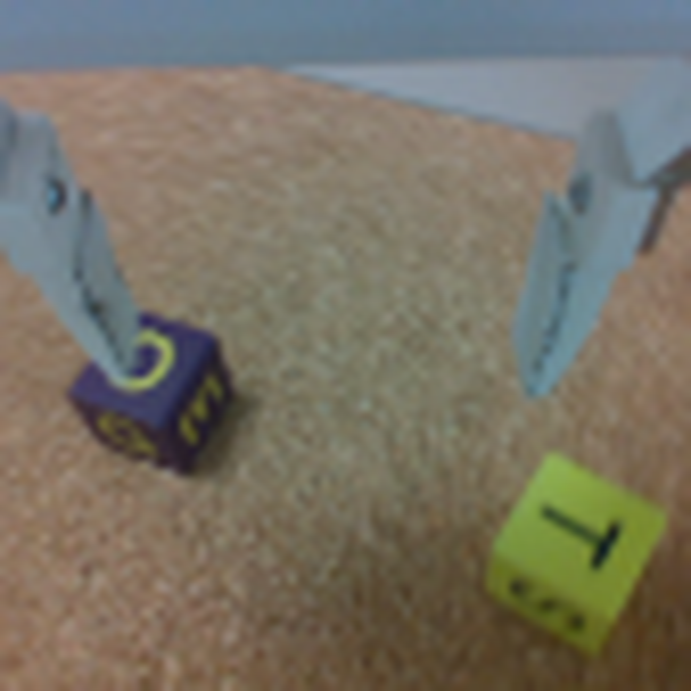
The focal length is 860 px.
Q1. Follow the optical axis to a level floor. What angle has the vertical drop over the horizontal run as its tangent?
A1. 56°

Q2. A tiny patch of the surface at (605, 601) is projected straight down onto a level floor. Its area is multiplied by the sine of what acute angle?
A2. 89°

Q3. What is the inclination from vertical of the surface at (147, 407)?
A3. 89°

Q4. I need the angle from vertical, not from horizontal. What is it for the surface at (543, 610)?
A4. 1°

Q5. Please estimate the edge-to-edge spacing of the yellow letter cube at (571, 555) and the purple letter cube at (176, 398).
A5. 10 cm

